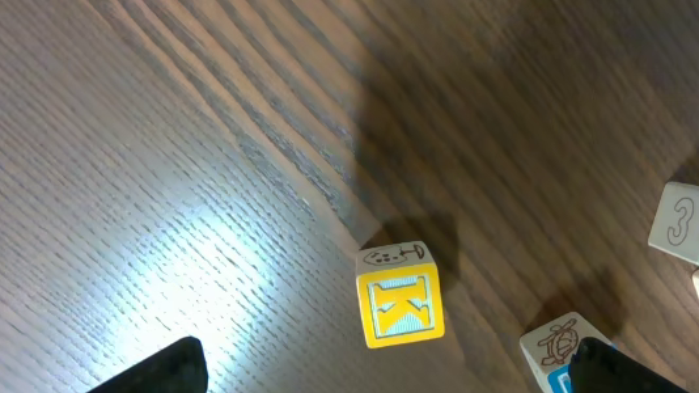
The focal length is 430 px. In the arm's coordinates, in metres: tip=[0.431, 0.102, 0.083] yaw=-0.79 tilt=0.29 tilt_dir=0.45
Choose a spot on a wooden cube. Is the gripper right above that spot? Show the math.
Wooden cube: pixel (398, 282)
Spot straight below the gripper: (366, 276)
Gap right in the picture ≈ 0.011 m
Gap up in the picture ≈ -0.002 m
Picture right, in the arm's axes = (cos(yaw), sin(yaw)) = (cos(-0.79), sin(-0.79)) = (0.704, -0.710)
Picture up, in the arm's axes = (-sin(yaw), cos(yaw)) = (0.710, 0.704)
Move = gap right × picture right + gap up × picture up = 0.011 × (0.704, -0.710) + (-0.002) × (0.710, 0.704) = (0.006, -0.009) m
New position = tip + move = (0.431, 0.102) + (0.006, -0.009) = (0.437, 0.093) m
Length of the move = √(0.006² + (-0.009)²) = 0.011 m
Lined up (within 0.02 m)? 0.011 < 0.02, so yes
